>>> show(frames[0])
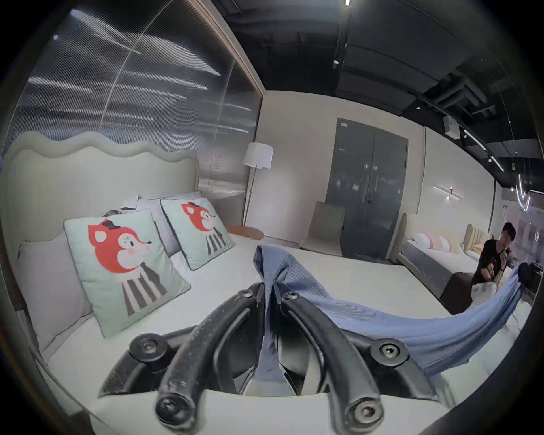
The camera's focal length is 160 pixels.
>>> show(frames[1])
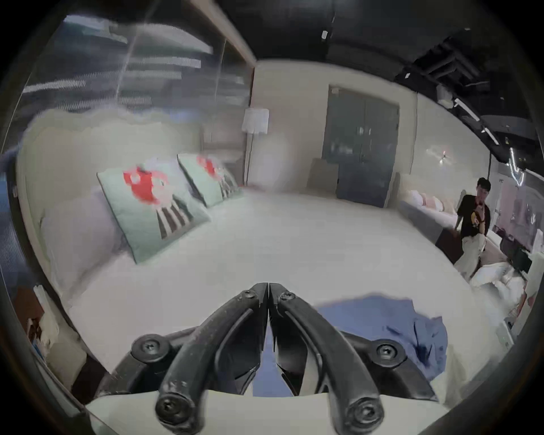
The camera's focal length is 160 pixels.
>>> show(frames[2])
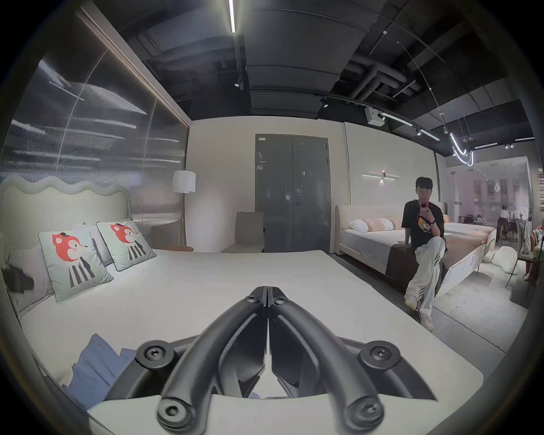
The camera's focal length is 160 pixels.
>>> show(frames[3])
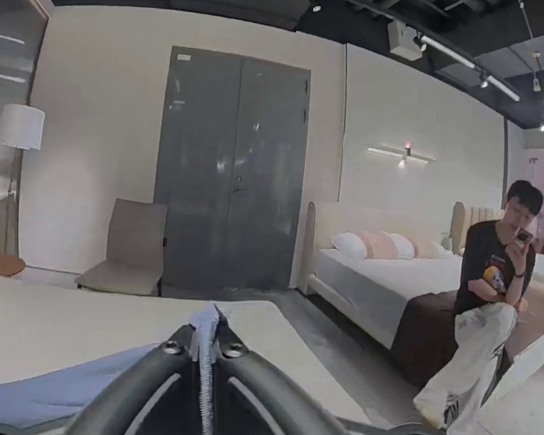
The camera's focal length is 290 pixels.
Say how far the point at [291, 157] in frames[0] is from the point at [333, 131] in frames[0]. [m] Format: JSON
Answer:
{"estimate_m": 0.85}
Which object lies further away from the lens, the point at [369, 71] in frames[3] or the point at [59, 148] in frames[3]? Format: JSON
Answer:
{"estimate": "point at [369, 71] in frames[3]"}
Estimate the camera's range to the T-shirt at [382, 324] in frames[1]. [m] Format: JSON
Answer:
{"estimate_m": 0.29}
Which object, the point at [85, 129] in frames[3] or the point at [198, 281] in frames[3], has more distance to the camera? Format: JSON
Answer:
{"estimate": "point at [198, 281] in frames[3]"}
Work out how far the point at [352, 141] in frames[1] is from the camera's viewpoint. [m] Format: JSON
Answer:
{"estimate_m": 2.40}
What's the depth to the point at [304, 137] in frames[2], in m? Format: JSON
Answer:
{"estimate_m": 2.85}
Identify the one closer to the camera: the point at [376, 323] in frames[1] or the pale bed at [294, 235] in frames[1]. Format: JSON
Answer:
{"estimate": "point at [376, 323] in frames[1]"}
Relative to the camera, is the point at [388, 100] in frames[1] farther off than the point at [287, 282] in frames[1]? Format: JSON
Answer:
{"estimate": true}
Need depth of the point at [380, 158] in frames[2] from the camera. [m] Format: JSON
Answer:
{"estimate_m": 2.94}
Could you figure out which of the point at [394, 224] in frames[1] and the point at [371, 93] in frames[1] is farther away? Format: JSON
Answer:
{"estimate": "point at [371, 93] in frames[1]"}
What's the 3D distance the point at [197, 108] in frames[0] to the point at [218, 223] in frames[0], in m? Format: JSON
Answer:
{"estimate_m": 1.06}
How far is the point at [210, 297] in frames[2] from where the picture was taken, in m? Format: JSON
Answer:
{"estimate_m": 0.62}
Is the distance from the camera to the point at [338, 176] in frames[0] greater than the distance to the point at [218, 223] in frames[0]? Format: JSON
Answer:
{"estimate": true}
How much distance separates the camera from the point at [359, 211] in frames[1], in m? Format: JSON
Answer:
{"estimate_m": 1.14}
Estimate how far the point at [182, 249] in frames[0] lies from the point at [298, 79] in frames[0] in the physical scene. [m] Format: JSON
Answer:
{"estimate_m": 3.29}
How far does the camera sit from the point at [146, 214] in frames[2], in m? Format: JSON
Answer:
{"estimate_m": 1.66}
